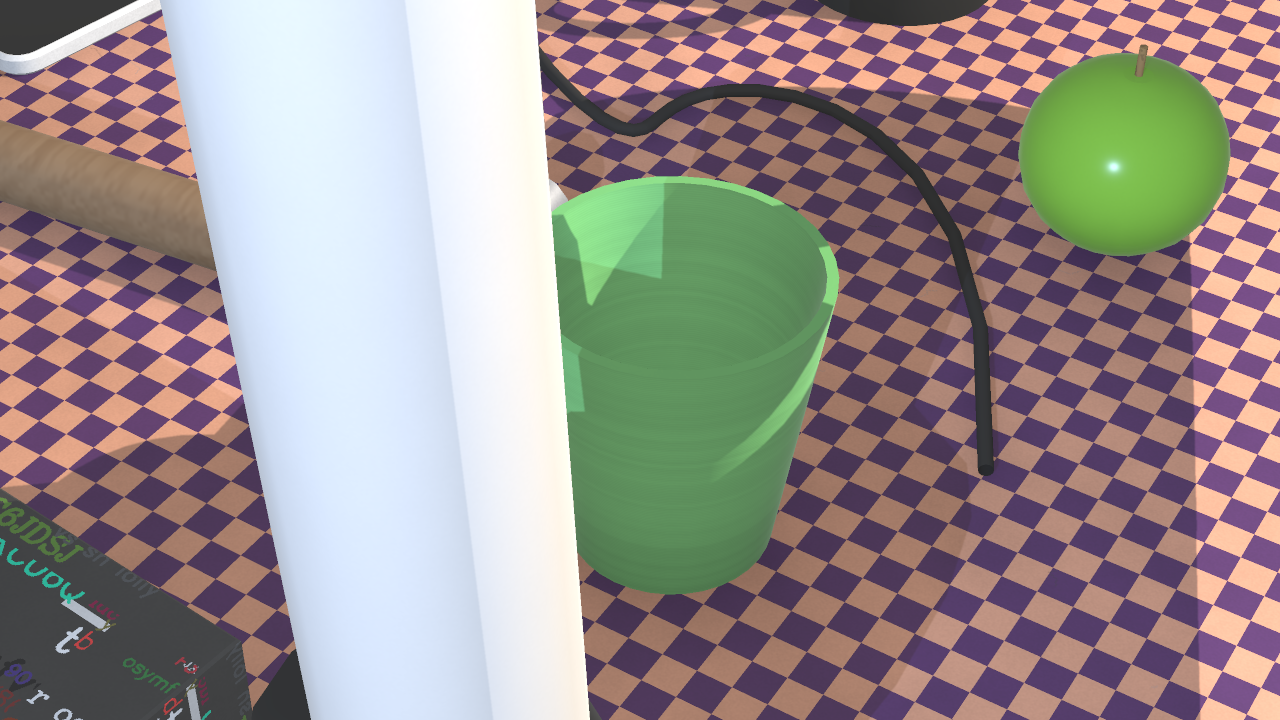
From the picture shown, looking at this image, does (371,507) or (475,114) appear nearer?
(475,114)

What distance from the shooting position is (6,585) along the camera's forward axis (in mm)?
514

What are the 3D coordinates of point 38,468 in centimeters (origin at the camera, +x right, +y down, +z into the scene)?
(-17.0, 3.1, 62.6)

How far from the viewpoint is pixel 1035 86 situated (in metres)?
0.778

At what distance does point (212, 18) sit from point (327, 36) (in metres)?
0.016

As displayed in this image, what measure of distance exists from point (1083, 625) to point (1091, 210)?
0.483 ft

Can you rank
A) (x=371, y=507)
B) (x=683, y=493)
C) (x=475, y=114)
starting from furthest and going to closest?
(x=683, y=493) → (x=371, y=507) → (x=475, y=114)

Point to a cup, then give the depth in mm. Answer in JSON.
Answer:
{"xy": [685, 434], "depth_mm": 542}

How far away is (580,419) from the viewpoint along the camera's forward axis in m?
0.551

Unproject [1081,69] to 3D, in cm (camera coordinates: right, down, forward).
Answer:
(13.7, -9.0, 68.6)

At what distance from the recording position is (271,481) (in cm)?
34.0

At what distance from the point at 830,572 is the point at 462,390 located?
0.299m

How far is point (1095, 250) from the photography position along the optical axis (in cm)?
69.3

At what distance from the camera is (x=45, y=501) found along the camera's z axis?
0.616 meters

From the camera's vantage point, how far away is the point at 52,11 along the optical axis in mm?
792

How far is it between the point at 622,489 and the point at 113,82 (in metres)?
0.305

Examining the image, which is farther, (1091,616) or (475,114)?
(1091,616)

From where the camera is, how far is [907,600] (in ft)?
1.943
